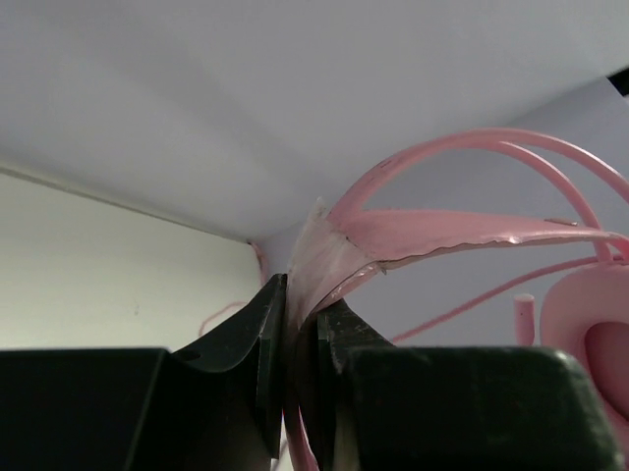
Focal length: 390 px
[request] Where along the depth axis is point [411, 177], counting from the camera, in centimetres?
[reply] 94.7cm
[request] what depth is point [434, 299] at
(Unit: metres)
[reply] 0.889m
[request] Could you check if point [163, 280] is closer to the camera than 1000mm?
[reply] Yes
